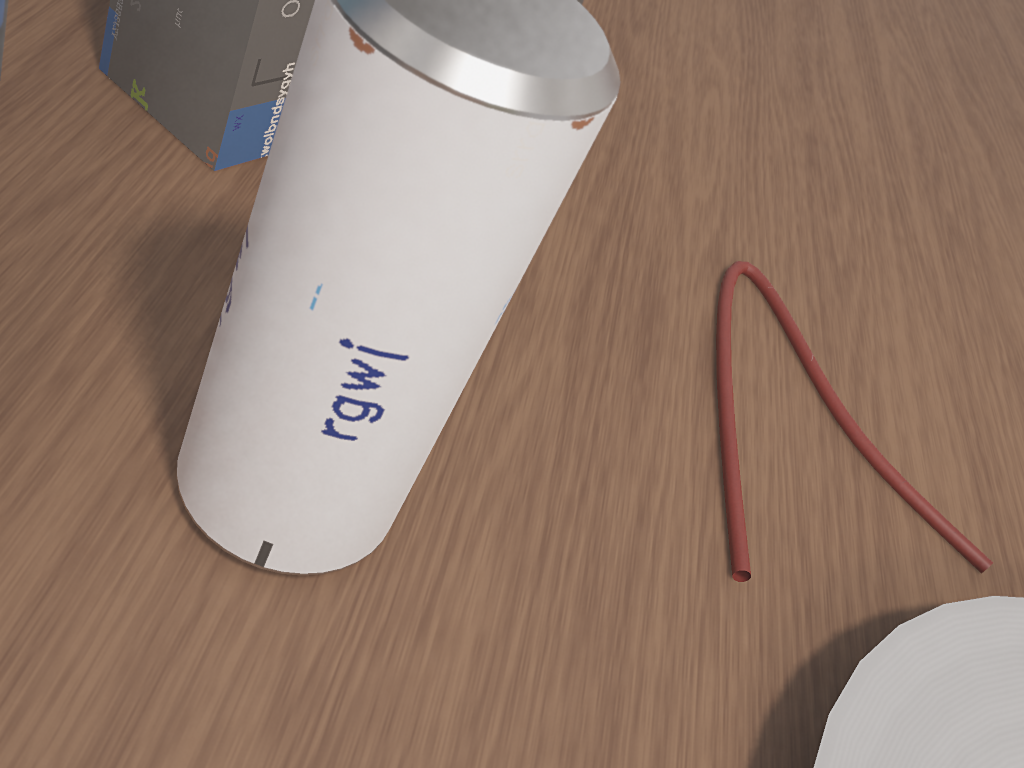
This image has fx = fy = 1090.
### what depth is the can @ <382, 261> at
Report lengths in metres.
0.186 m

### Which sits closer to the camera, point <379, 276> or point <103, 345>, in this frame?
Point <379, 276>

### Check which of point <251, 141> and point <409, 0> is farther from the camera.
Point <251, 141>

### what depth is point <233, 81> at
Report lengths in metres.
0.322 m

### How far away does point <406, 195> sit from the point where this was shot (metres)?
0.177 m

### In this picture, how far from the camera is point <918, 745> (metres)?
0.270 m

### how far apart the can @ <382, 261> and point <103, 345>
Report lengths in metres.
0.122 m

